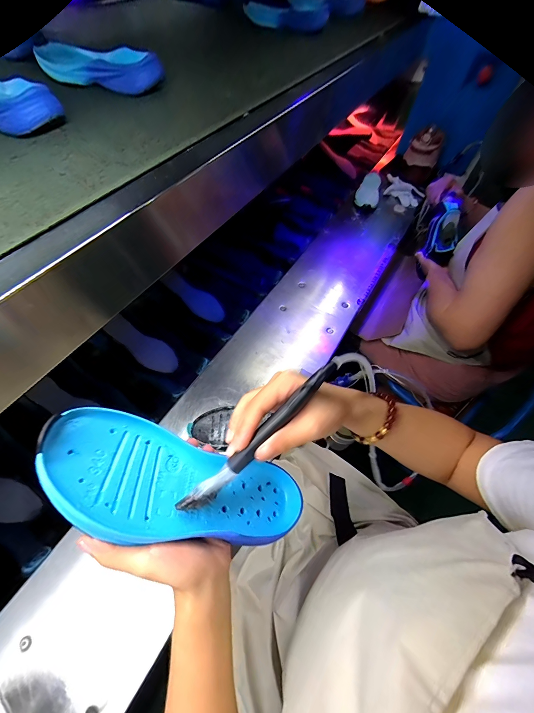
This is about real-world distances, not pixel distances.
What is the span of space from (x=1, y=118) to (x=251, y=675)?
2.681ft

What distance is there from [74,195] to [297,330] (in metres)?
0.534

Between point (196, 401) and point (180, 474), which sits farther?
point (196, 401)

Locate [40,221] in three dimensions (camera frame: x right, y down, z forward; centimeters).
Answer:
(-23.1, -13.8, 30.0)

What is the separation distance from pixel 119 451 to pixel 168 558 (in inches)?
3.62

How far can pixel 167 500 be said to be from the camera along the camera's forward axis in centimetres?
25.3

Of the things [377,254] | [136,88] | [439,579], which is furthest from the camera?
[377,254]

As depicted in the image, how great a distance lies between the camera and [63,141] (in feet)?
1.277

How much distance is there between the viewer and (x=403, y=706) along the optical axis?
155 mm

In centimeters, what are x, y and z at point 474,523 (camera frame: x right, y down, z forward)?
(16.5, 13.3, 23.4)

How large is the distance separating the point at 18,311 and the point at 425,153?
1558 mm

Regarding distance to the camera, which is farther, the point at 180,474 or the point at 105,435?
the point at 180,474

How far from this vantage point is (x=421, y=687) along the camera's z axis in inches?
6.26

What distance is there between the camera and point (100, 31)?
64.6 cm

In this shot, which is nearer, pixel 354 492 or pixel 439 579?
pixel 439 579

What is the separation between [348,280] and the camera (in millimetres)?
903

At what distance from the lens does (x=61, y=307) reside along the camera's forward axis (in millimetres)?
465

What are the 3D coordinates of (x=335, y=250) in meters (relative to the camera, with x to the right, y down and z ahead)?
(0.225, -0.348, 0.972)

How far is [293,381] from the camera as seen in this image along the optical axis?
0.259 meters

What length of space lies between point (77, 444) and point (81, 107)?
1.710 ft

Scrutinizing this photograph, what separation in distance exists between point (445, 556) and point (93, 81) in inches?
30.40

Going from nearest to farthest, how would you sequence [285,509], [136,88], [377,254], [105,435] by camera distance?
[105,435] → [285,509] → [136,88] → [377,254]

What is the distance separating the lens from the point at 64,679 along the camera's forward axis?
16.82 inches
